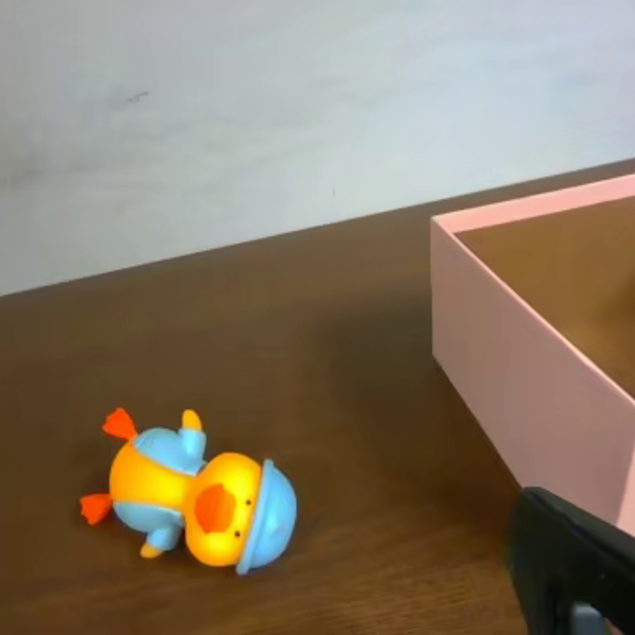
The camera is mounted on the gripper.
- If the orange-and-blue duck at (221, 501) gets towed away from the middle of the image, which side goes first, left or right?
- Left.
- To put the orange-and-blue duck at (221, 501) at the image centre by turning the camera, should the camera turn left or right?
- Left.
